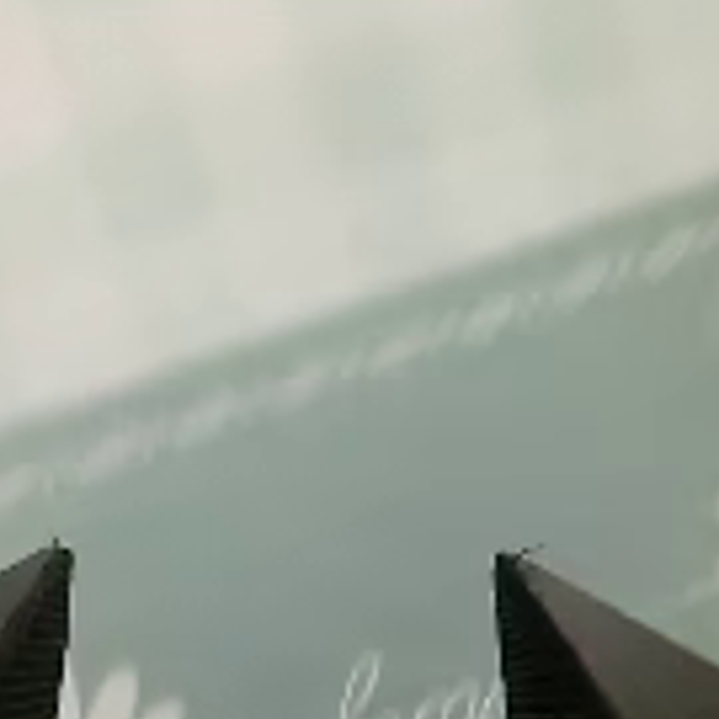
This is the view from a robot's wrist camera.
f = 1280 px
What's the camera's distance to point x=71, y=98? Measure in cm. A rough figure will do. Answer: Roughly 41 cm.
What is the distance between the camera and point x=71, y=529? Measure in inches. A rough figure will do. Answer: Roughly 16 in.
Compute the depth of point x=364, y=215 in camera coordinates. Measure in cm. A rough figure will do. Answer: Roughly 43 cm.
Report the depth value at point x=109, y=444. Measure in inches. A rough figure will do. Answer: Roughly 16 in.
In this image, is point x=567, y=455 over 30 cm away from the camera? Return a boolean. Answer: True
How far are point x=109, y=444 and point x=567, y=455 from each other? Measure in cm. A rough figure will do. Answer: Roughly 16 cm.
